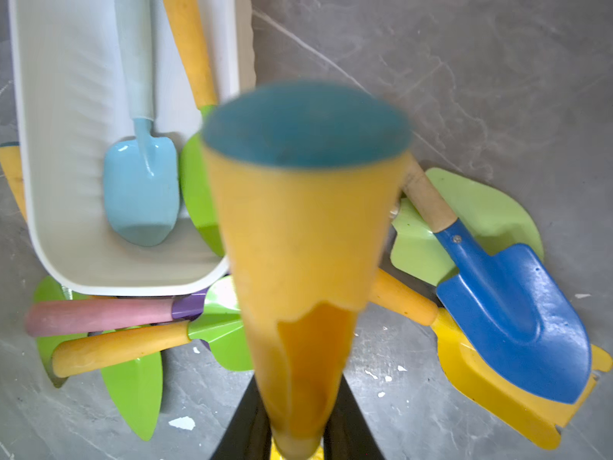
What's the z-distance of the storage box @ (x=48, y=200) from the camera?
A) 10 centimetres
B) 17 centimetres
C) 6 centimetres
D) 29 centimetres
B)
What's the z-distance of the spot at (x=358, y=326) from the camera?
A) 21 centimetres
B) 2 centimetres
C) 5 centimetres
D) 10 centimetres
A)
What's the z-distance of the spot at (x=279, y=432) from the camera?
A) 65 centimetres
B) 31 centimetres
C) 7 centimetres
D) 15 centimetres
C)
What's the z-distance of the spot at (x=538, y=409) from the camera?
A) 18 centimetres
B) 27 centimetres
A)
